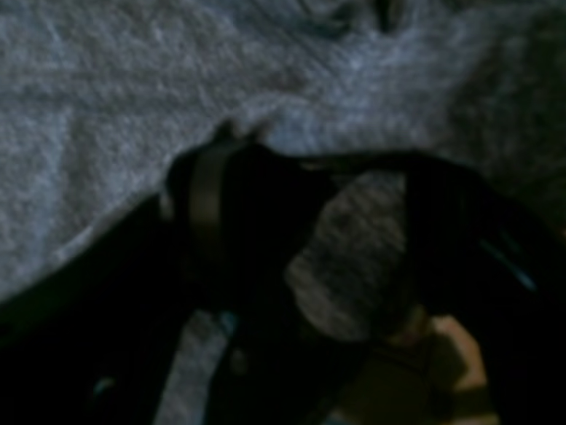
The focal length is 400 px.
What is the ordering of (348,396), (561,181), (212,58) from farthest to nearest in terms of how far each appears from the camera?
(212,58)
(348,396)
(561,181)

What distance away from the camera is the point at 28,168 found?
15.2 cm

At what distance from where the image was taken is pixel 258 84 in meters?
0.124

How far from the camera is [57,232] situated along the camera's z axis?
0.143m

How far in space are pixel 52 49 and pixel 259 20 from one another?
0.276 feet

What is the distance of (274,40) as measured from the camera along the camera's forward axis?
0.407 feet

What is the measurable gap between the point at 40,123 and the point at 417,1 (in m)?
0.136

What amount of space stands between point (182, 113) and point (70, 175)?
4.5cm

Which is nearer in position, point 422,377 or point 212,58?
point 422,377

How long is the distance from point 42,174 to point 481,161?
0.142m

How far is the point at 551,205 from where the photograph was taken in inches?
3.27

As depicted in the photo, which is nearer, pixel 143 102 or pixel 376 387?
pixel 376 387

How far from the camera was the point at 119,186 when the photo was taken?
13.9 cm

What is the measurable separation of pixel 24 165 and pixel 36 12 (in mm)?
62

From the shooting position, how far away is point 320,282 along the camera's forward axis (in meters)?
0.100

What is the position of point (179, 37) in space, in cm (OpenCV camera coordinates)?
(-3.4, -5.9, 13.7)

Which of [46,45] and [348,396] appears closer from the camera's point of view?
[348,396]

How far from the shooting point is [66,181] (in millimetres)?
143

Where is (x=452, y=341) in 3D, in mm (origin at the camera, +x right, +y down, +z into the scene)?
(43, 33, 99)

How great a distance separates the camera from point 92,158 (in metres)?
0.143

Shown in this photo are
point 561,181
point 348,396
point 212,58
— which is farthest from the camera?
point 212,58

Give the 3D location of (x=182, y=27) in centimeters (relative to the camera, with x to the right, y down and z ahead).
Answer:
(-3.4, -6.3, 13.7)
